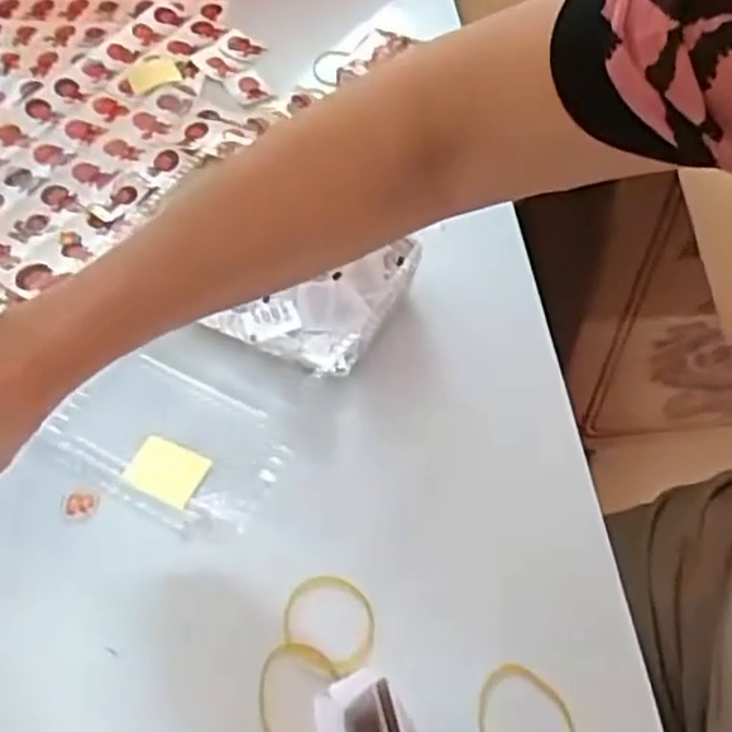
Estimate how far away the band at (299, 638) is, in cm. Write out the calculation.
Edges: (338, 576), (338, 674)
Physical size ≈ 4.7 cm
Size in pixels = 674 − 576 = 98 px
Focal length ≈ 830 px
Distance from the camera = focal length × physical size ÷ size in pixels = 830 × 4.7 ÷ 98 = 39.8 cm
